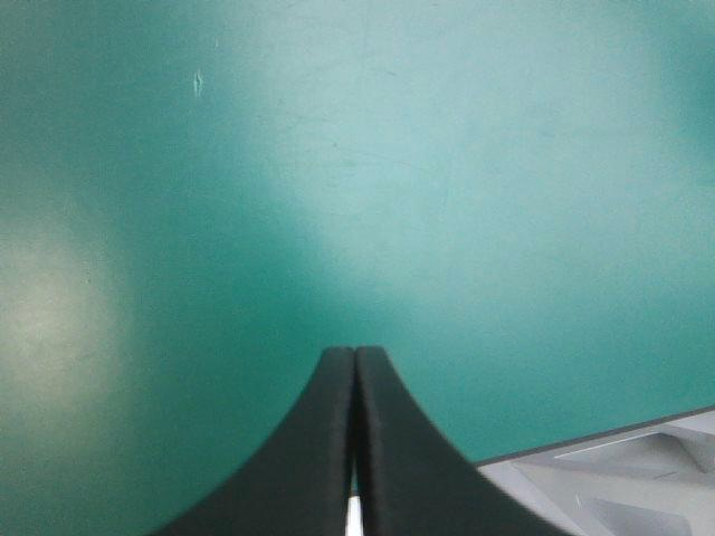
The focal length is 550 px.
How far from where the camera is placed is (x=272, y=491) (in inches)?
2.64

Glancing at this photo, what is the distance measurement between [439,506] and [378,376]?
3.7 cm

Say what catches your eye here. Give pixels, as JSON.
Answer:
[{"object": "bare teal-green cover", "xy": [336, 168]}]

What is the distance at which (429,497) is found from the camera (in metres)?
0.065

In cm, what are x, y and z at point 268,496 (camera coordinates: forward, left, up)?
(6.6, 1.0, -3.0)

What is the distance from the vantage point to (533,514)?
6.3 centimetres

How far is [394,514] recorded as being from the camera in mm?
62

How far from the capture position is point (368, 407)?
0.090 meters

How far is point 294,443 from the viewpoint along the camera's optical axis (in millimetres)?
79

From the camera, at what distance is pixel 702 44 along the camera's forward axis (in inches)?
9.15

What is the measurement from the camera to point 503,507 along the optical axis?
63mm

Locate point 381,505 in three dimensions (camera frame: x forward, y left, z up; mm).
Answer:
(64, -3, -31)

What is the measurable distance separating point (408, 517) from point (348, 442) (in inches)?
1.10

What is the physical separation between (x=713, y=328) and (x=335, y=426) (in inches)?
8.47
